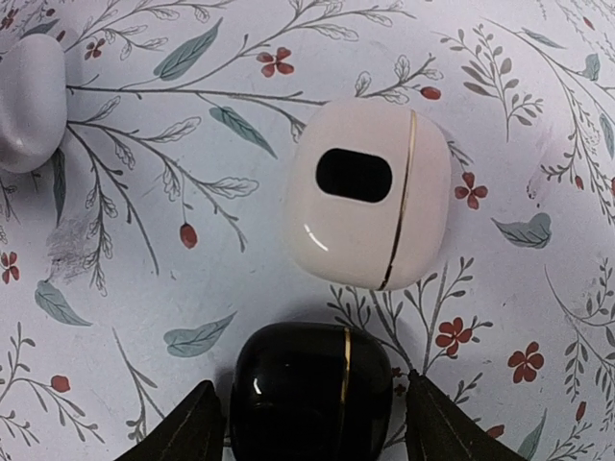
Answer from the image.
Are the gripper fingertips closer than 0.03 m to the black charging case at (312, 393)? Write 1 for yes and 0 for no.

1

